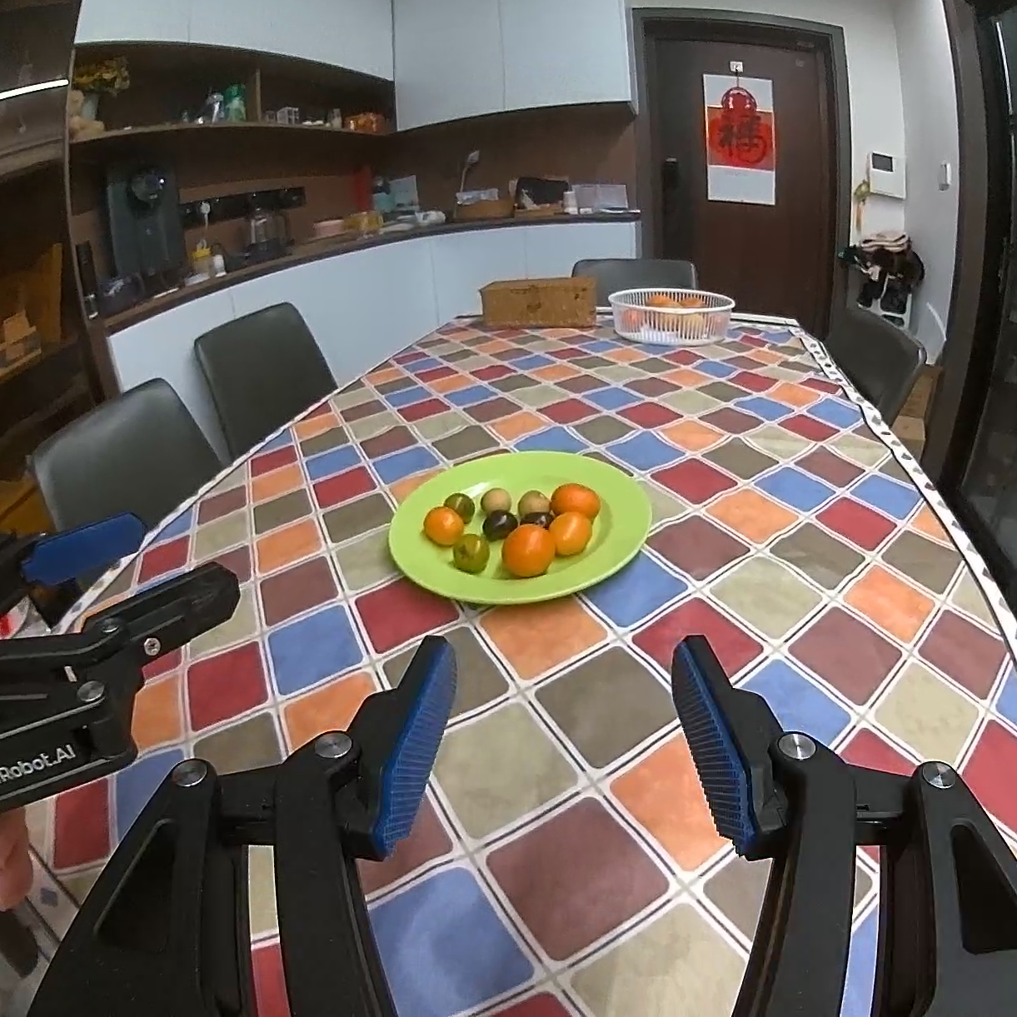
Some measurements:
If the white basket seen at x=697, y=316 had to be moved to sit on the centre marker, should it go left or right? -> left
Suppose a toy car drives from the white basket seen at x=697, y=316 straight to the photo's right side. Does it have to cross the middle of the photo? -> no
